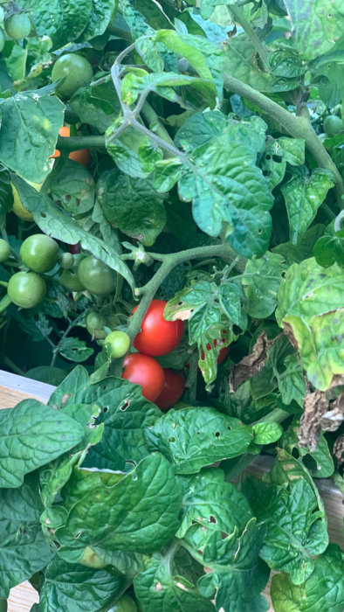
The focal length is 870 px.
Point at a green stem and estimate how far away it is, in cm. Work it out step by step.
Position in the image: (251, 35)
Endpoints: (231, 4), (269, 69)
Size in the image = √((269 - 231)² + (69 - 4)²) = 75 px
Real size ≈ 4.3 cm
Depth = focal length × real size / size in the image = 870 × 4.3 / 75 = 49.9 cm
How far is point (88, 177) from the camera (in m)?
0.518
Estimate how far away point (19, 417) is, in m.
0.461
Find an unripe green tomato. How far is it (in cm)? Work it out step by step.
Position in the image: (72, 73)
Endpoints: (60, 96), (81, 55)
Size in the image = √((81 - 60)² + (96 - 55)²) = 46 px
Real size ≈ 2.6 cm
Depth = focal length × real size / size in the image = 870 × 2.6 / 46 = 49.2 cm
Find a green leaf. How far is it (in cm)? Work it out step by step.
Position in the image: (122, 507)
Endpoints: (57, 530), (180, 495)
Size in the image = √((180 - 57)² + (530 - 495)²) = 128 px
Real size ≈ 6.2 cm
Depth = focal length × real size / size in the image = 870 × 6.2 / 128 = 42.1 cm
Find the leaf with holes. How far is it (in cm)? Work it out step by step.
Position in the image: (197, 438)
Endpoints: (147, 439), (251, 436)
Size in the image = √((251 - 147)² + (439 - 436)²) = 104 px
Real size ≈ 5.5 cm
Depth = focal length × real size / size in the image = 870 × 5.5 / 104 = 46.0 cm
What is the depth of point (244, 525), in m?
0.437
